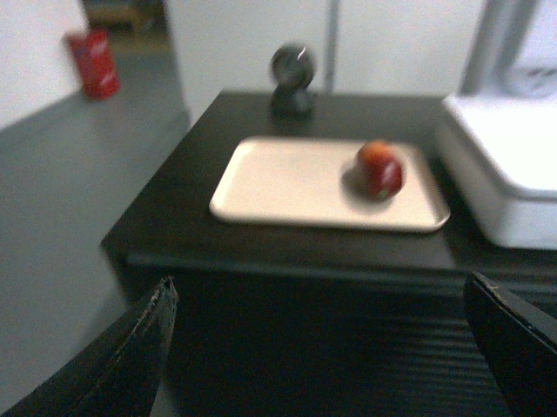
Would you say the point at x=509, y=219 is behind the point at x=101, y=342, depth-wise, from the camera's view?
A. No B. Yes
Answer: B
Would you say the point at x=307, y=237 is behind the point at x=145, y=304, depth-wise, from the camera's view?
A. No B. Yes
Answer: B
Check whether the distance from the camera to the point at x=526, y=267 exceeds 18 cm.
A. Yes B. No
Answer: A
